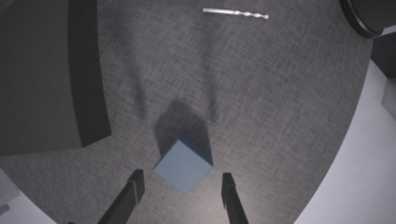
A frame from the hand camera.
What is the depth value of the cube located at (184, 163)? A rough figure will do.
15 cm from the camera.
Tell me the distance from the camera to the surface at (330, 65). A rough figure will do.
Somewhere near 18 cm.
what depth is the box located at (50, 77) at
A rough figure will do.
Roughly 13 cm from the viewpoint.
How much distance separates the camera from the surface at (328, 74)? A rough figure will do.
Depth: 18 cm.
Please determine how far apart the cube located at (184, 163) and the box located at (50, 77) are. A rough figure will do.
Best guess: 15 cm.
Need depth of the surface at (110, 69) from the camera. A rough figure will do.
19 cm, roughly.
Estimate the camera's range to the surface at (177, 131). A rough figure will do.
19 cm or so.
